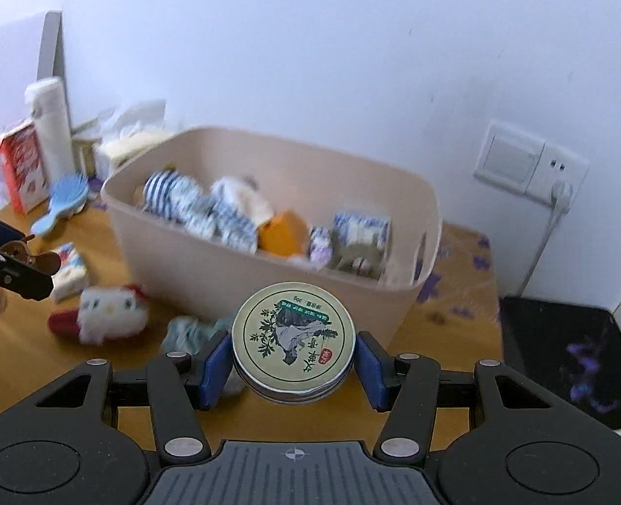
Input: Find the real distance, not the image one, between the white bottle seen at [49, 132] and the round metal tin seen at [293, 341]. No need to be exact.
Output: 504 millimeters
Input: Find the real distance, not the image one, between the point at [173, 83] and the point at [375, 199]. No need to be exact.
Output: 377 millimeters
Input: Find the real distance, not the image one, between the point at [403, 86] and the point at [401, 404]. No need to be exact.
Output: 460 millimeters
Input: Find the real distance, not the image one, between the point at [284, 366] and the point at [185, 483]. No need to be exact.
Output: 74 millimeters
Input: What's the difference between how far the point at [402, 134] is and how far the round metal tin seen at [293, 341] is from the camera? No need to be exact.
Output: 360 millimeters
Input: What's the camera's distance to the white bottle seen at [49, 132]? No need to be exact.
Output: 415 millimeters
